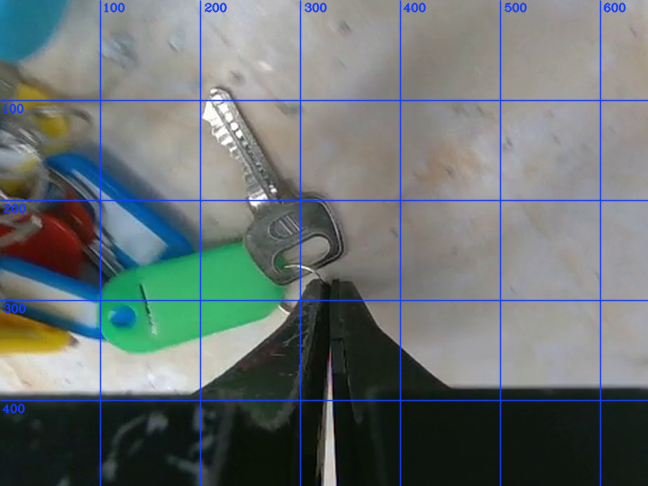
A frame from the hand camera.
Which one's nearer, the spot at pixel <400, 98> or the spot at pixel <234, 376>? the spot at pixel <234, 376>
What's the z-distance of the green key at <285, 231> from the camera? 143mm
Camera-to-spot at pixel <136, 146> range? 141mm
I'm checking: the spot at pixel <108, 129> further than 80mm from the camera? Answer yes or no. yes
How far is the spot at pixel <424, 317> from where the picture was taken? 154mm
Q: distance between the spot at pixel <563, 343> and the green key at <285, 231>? 84mm
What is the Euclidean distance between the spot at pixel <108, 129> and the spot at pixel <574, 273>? 127mm
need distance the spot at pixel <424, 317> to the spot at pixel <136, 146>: 89mm
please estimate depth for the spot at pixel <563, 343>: 153mm
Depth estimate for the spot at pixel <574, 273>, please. 144mm
